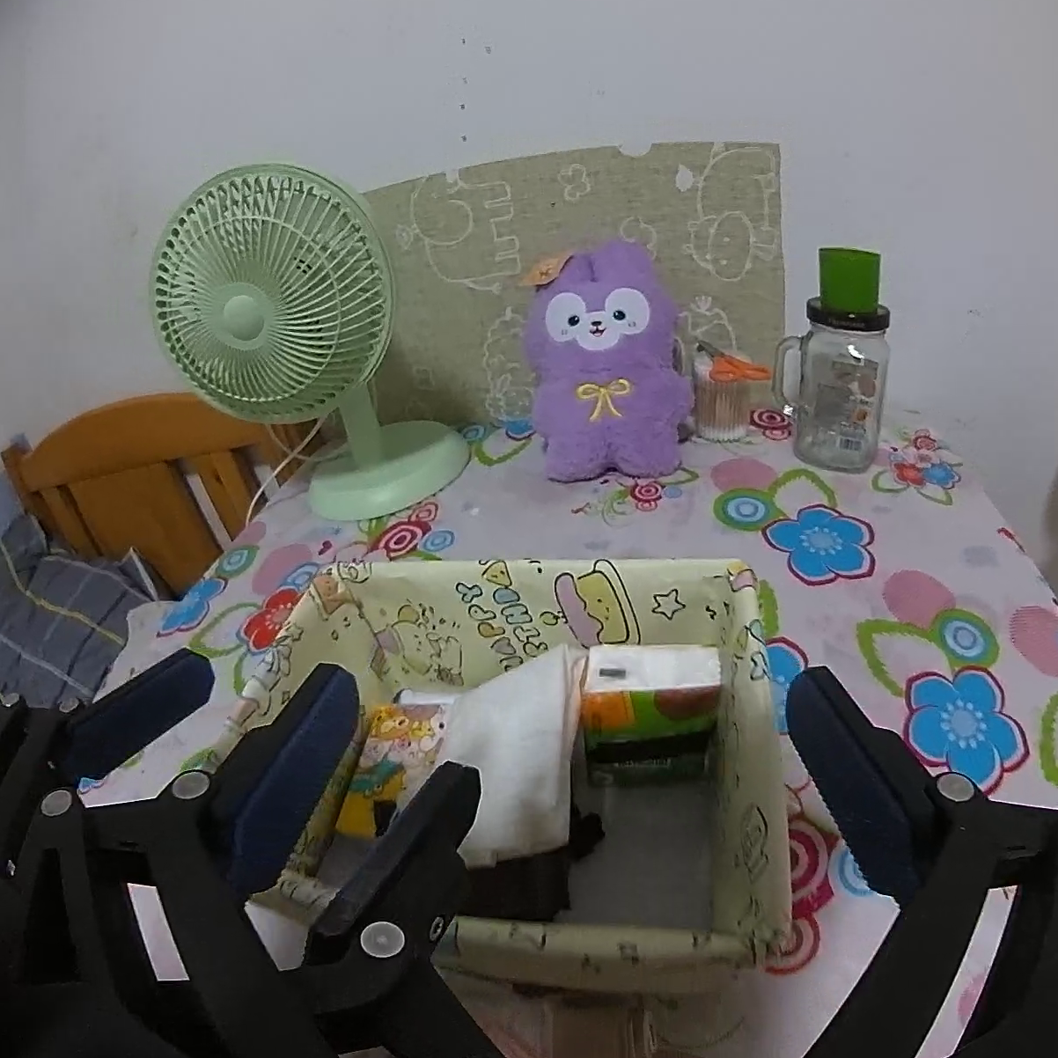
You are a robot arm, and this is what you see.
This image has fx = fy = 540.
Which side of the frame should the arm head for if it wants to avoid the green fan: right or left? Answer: right
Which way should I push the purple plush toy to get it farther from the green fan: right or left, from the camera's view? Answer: right
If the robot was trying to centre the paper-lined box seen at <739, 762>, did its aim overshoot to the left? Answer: yes
